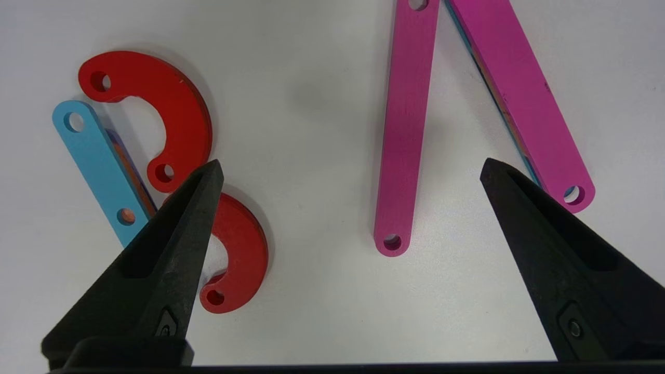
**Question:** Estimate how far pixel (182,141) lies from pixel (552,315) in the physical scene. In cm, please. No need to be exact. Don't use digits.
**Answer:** Sixteen centimetres.

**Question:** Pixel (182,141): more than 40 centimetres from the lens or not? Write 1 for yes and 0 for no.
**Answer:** 0

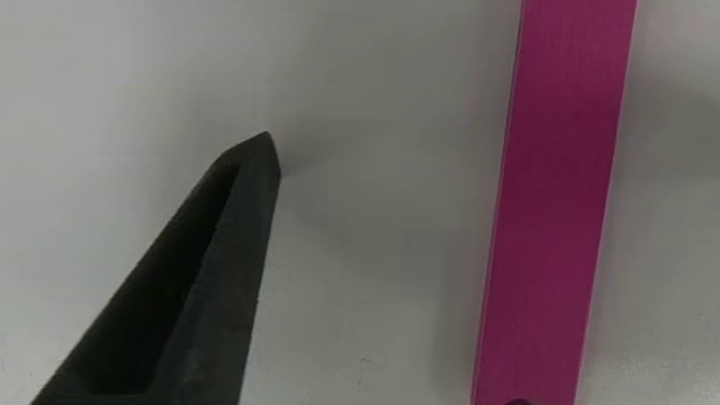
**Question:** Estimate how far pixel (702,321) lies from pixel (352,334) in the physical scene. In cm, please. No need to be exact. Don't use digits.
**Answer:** Seven centimetres.

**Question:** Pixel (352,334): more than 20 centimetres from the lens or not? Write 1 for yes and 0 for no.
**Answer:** 0

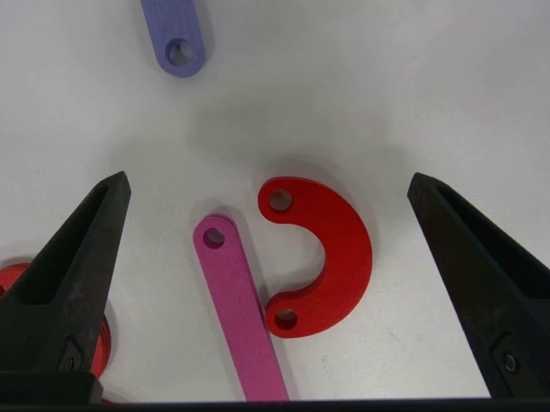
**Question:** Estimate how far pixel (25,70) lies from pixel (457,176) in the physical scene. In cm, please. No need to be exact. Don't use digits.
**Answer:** Eighteen centimetres.

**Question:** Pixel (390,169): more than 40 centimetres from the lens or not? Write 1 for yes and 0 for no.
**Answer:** 0

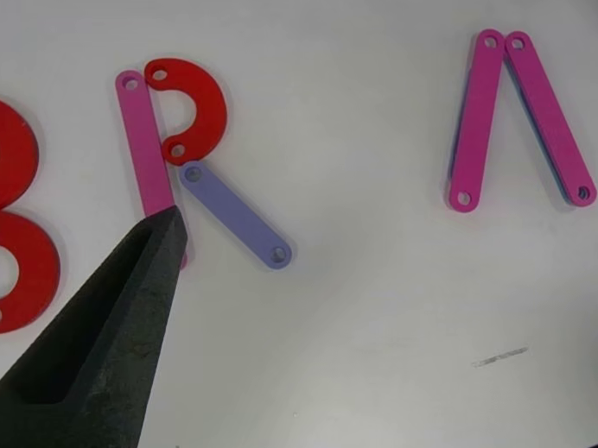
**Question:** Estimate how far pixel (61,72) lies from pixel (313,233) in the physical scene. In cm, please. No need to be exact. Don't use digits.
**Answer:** Nineteen centimetres.

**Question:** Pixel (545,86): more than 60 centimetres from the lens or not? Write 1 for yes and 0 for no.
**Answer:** 0

